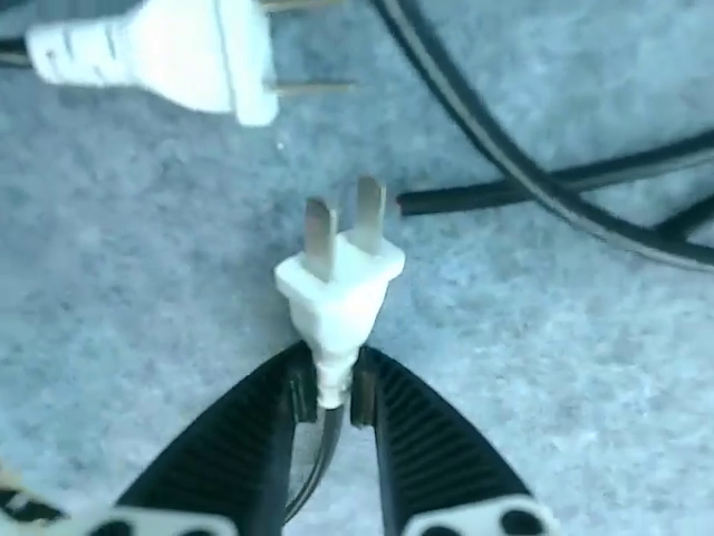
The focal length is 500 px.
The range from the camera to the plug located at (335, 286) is 9 cm.
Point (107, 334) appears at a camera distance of 12 cm.
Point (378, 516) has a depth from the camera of 14 cm.
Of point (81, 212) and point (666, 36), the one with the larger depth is point (81, 212).
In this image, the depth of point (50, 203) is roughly 11 cm.
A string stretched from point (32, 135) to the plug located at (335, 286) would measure 7 cm.
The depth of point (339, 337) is 10 cm.
